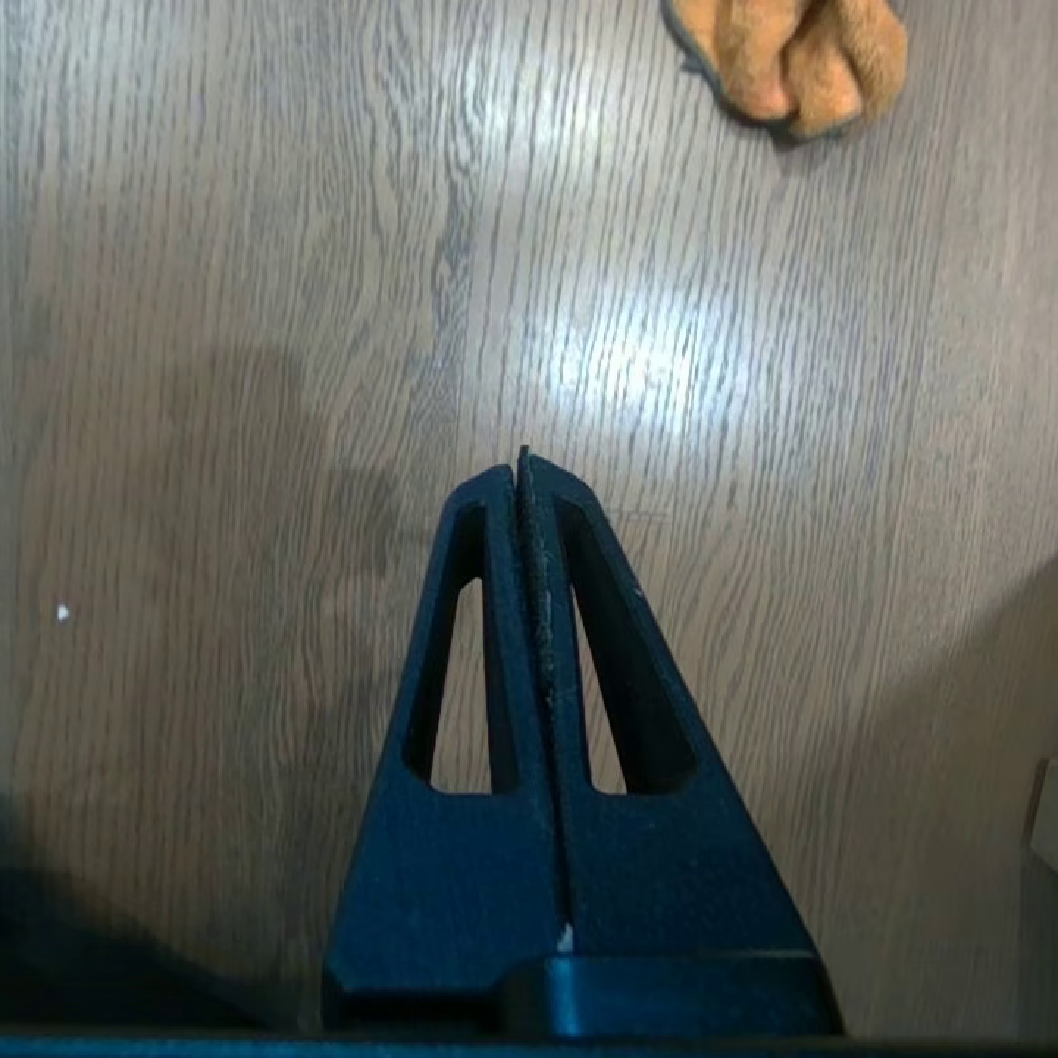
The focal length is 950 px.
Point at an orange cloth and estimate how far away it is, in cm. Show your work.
Position in the image: (800, 60)
Endpoints: (700, 69), (904, 69)
Apparent span = 904 - 700 = 204 px
Physical span ≈ 9.9 cm
Depth = focal length · physical span / apparent span = 950 · 9.9 / 204 = 46.1 cm
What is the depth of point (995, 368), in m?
0.520
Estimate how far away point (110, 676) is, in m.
0.552
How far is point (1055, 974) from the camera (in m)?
0.570
